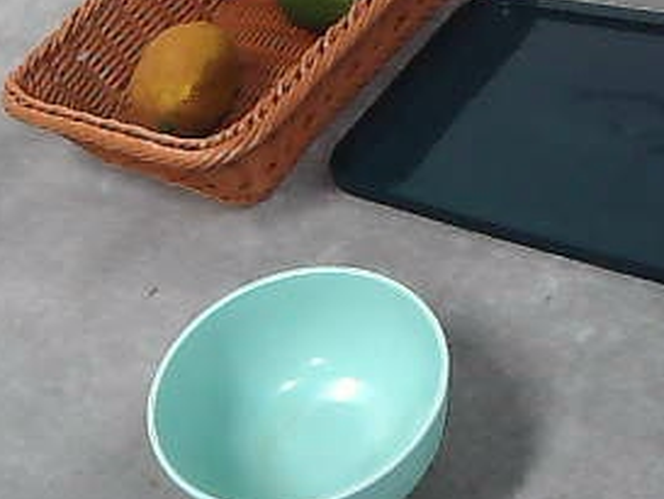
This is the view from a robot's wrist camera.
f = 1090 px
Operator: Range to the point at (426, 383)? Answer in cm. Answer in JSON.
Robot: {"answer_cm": 42.9}
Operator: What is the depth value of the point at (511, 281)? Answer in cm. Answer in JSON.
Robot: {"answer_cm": 50.3}
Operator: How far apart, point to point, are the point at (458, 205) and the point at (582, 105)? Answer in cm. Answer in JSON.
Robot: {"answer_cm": 8.3}
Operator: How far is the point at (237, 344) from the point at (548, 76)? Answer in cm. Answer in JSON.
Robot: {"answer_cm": 23.0}
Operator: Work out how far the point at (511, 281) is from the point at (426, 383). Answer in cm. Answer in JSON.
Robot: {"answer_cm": 9.3}
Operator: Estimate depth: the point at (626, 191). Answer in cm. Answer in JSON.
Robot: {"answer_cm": 51.6}
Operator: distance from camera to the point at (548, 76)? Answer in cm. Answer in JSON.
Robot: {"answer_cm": 58.8}
